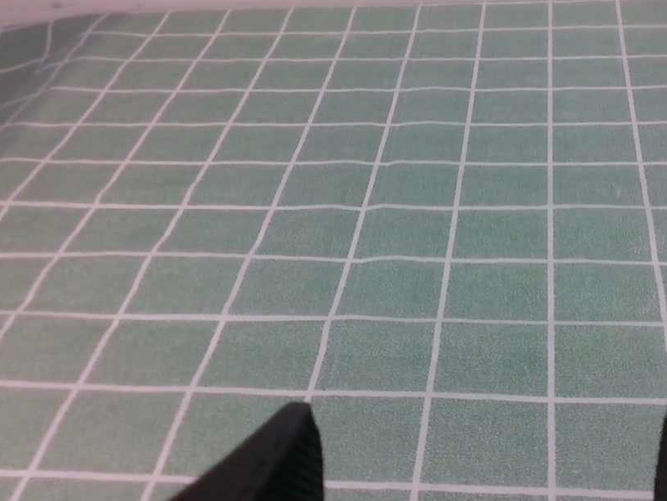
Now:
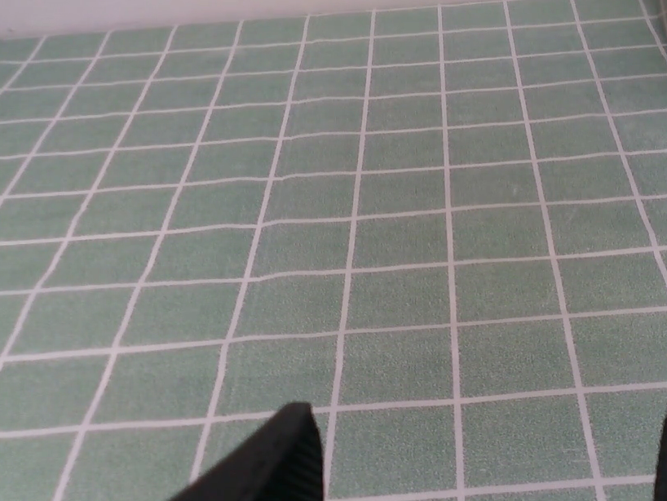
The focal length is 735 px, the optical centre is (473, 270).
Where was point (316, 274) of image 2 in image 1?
[417, 260]
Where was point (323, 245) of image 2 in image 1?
[424, 232]
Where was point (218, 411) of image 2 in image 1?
[319, 385]
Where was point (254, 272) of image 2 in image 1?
[358, 254]
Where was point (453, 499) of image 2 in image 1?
[544, 497]
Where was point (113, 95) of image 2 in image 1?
[231, 72]
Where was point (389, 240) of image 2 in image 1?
[490, 232]
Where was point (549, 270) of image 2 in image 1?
[652, 276]
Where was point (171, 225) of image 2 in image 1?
[281, 202]
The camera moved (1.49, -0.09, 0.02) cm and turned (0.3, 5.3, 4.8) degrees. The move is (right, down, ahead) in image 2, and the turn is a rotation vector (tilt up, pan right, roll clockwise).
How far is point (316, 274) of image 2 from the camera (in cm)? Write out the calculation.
Match in image 1: (417, 260)
Lens distortion: small
Corrected for the turn = (417, 260) rotated by (-0.3, -5.3, -4.8) degrees = (348, 271)
Parallax in x = 348 - 316 = 32 px
Pixels from centre = 348 - 473 = -125 px
Depth = (focal length * move right - pixels from centre * move ahead) / parallax = (735 * 1.49 - (-125) * 0.02) / 32 = (1095.15 - (-2.5)) / 32 = 1097.65 / 32 = 34.3 cm
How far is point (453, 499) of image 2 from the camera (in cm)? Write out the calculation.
Match in image 1: (544, 497)
Lens distortion: small
Corrected for the turn = (544, 497) rotated by (-0.3, -5.3, -4.8) degrees = (495, 496)
Parallax in x = 495 - 453 = 42 px
Pixels from centre = 495 - 473 = 22 px
Depth = (focal length * move right - pixels from centre * move ahead) / parallax = (735 * 1.49 - 22 * 0.02) / 42 = (1095.15 - 0.44) / 42 = 1094.71 / 42 = 26.1 cm
